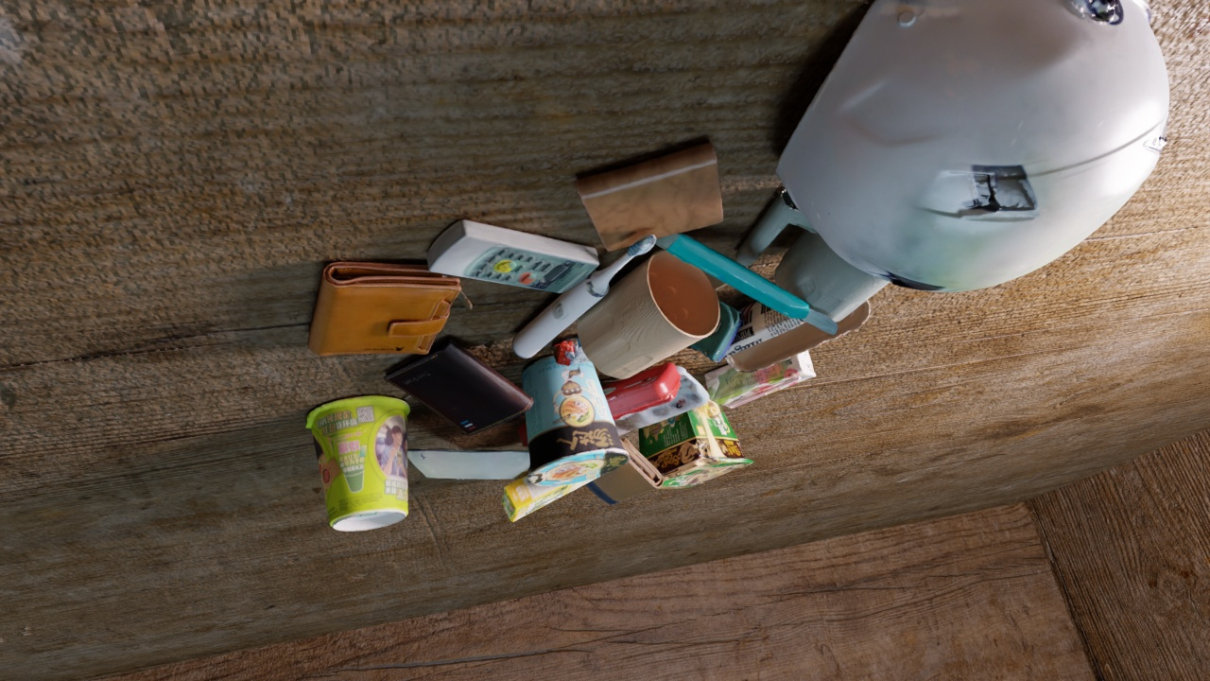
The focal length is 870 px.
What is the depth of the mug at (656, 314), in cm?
78.4
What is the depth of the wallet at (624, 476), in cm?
110.6
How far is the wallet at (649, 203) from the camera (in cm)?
65.6
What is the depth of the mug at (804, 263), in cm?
74.0
